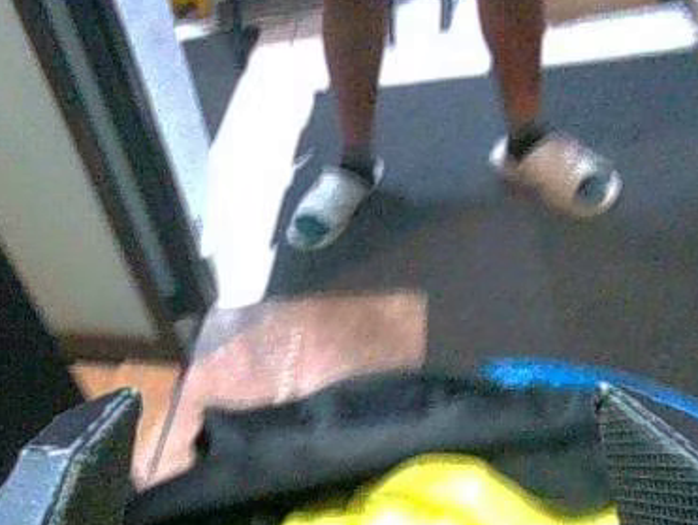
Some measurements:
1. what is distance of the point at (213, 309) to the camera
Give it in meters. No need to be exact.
Approximately 1.3 metres.
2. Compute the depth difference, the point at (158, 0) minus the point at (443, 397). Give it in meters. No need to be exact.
Approximately 0.8 metres.
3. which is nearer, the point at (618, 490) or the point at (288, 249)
The point at (618, 490).
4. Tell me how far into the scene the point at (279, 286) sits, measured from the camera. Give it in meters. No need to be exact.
Approximately 1.3 metres.
